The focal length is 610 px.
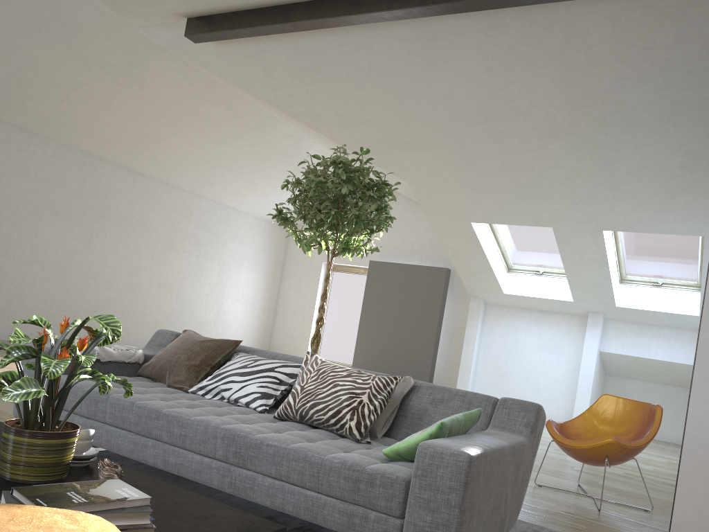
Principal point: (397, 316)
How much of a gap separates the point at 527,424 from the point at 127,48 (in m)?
6.50

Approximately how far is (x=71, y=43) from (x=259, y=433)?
6.15 m

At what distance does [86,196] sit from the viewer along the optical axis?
8889 mm

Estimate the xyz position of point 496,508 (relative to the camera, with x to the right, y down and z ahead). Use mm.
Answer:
(382, 735, 2355)

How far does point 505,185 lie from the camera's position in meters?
6.92

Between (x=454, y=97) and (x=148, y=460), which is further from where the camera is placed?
(x=454, y=97)

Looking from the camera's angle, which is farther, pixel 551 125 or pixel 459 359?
pixel 459 359

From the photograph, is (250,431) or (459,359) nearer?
(250,431)

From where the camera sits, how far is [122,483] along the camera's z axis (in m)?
1.53

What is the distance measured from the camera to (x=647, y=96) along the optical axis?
517cm

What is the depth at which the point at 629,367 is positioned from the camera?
916cm

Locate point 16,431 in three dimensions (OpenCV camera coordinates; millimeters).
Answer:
(-1022, 306, 1650)

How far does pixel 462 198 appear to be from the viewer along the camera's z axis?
24.4ft

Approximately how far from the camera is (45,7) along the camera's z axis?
20.1 ft

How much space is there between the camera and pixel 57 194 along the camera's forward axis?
850 centimetres

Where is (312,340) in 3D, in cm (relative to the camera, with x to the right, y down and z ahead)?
(-53, 15, 389)

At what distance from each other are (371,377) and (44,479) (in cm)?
142

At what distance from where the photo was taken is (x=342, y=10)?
5.19m

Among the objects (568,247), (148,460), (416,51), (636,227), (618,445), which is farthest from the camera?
(568,247)

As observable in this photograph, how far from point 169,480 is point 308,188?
184cm

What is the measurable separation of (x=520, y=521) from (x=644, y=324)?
6212mm

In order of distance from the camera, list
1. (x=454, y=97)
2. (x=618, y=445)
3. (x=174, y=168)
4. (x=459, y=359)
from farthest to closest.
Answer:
(x=459, y=359) → (x=174, y=168) → (x=454, y=97) → (x=618, y=445)

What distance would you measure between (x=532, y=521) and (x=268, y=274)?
996cm
